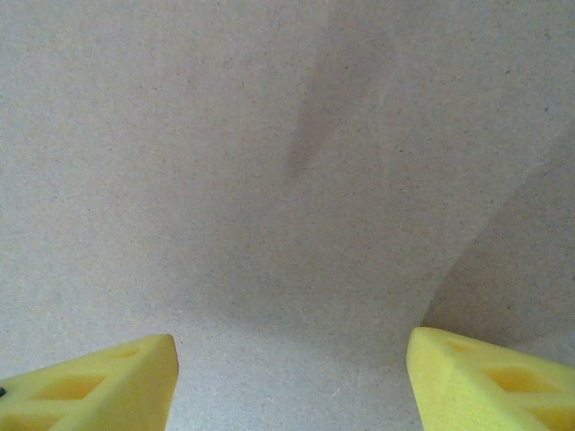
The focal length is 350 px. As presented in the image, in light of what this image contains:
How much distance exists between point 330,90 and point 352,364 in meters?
0.084

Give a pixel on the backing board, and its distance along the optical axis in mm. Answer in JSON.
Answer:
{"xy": [225, 162], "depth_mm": 115}

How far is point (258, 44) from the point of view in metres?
0.108

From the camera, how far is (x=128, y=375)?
69mm

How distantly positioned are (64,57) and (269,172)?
91mm

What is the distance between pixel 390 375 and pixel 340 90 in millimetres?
87

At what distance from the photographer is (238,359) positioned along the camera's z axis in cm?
12.0

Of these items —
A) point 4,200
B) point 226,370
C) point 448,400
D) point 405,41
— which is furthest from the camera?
point 4,200

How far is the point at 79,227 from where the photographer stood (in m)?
0.133

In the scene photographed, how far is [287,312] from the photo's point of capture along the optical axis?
0.113 metres

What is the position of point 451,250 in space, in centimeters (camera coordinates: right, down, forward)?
(4.6, 1.0, 9.9)

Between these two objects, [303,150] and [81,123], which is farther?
[81,123]

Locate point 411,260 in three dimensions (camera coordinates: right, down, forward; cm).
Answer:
(3.6, 1.3, 10.2)

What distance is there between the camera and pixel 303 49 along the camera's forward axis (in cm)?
10.4

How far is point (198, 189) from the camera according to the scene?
0.118 m

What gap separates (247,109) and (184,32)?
0.113ft

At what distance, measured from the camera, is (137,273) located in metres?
0.128

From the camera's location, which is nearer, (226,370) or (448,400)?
(448,400)
